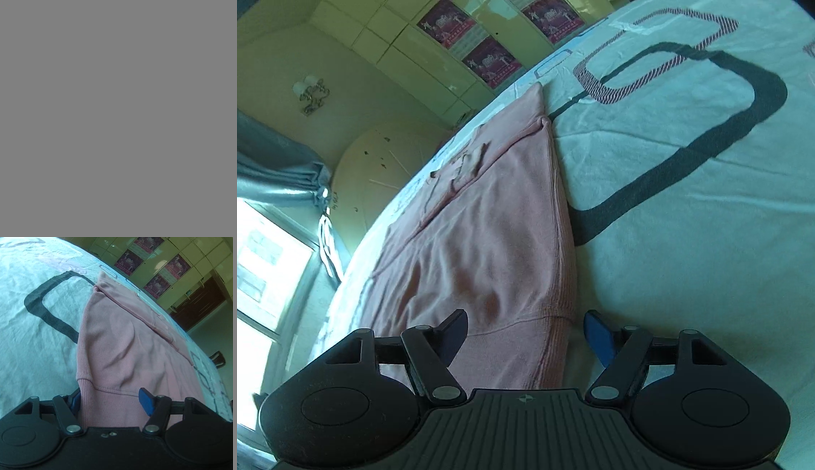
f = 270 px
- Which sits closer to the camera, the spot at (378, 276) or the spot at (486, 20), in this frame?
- Should be the spot at (378, 276).
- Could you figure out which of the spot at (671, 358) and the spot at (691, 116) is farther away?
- The spot at (691, 116), it's more distant.
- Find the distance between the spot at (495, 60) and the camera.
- It's about 2110 mm away.
